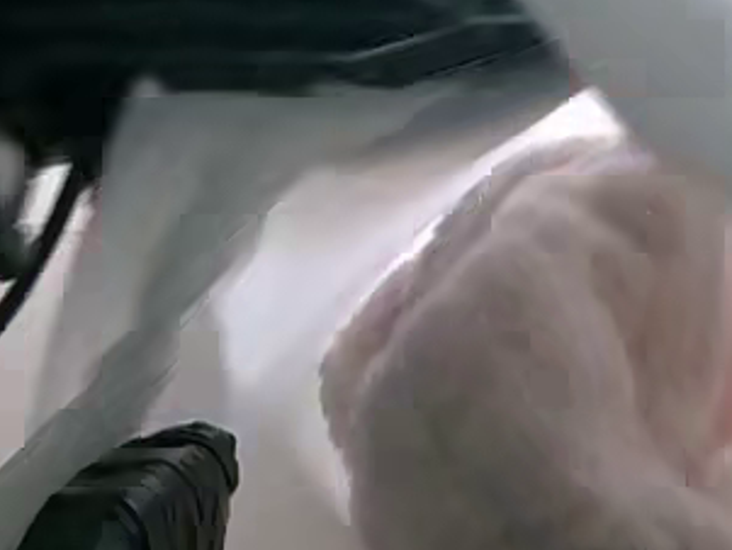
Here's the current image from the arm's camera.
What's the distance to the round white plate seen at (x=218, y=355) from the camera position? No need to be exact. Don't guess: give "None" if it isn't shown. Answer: None
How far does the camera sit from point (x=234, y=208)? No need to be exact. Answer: 0.10 metres.
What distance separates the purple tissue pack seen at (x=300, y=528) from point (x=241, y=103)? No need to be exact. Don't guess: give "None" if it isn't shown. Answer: None
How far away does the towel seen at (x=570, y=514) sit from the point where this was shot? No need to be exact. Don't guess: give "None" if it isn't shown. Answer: 0.12 metres.
